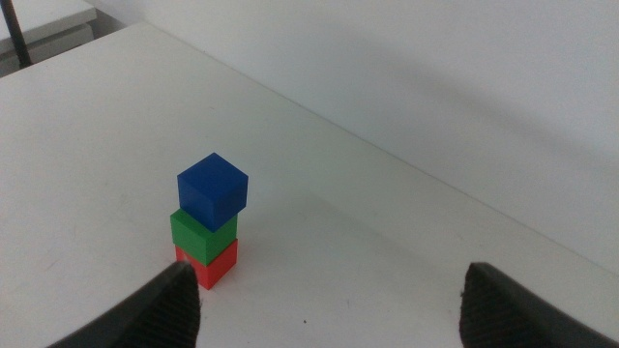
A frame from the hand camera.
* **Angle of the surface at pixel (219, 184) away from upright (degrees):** 90 degrees
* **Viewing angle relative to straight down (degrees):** 46 degrees
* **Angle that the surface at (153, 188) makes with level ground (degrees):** 0 degrees
